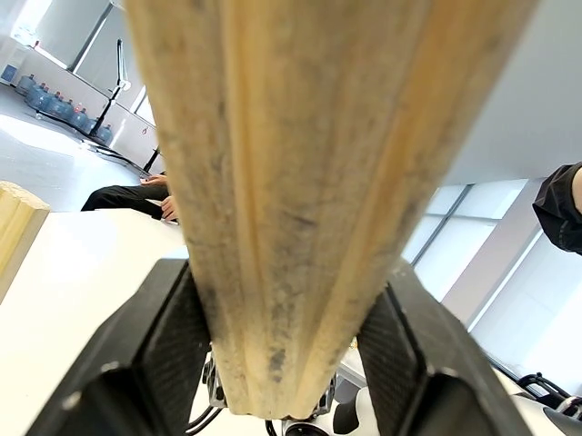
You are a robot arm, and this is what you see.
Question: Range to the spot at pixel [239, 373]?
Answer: approximately 3.5 inches

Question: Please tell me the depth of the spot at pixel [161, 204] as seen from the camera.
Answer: approximately 43.5 inches

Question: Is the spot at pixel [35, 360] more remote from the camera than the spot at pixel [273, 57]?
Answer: yep

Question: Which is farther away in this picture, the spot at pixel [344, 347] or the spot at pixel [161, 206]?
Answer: the spot at pixel [161, 206]

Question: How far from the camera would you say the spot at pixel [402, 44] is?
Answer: approximately 1.4 inches

